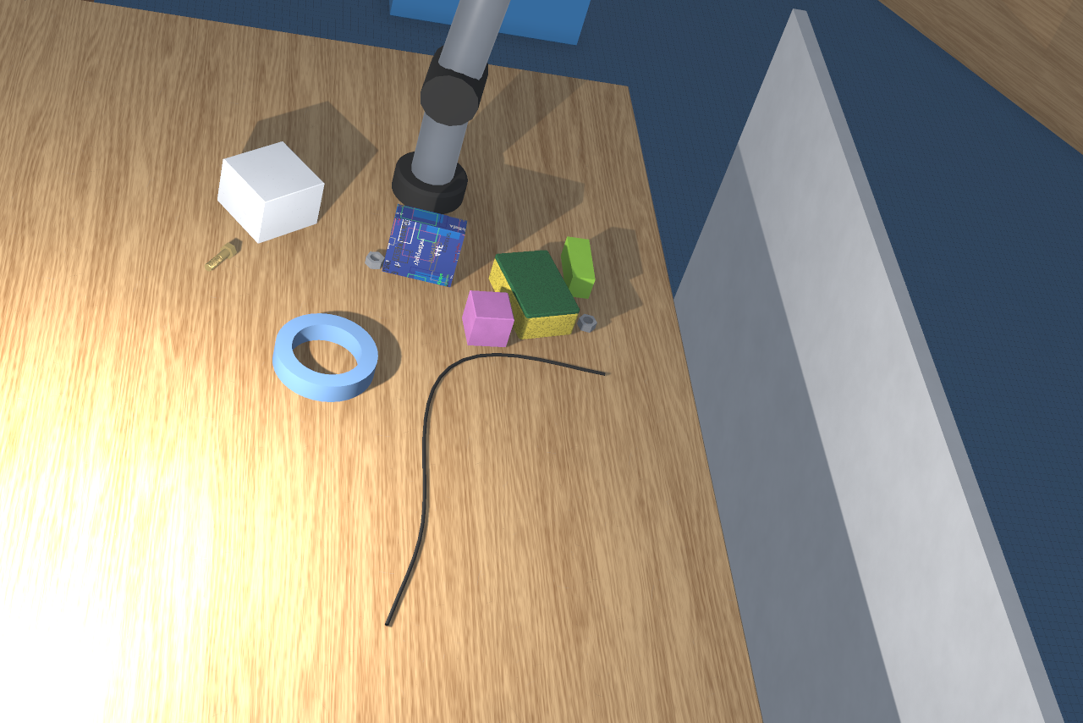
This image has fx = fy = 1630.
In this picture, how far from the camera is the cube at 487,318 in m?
~1.83 m.

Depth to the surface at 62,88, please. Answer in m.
~2.00 m.

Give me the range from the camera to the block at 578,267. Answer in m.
~1.95 m.

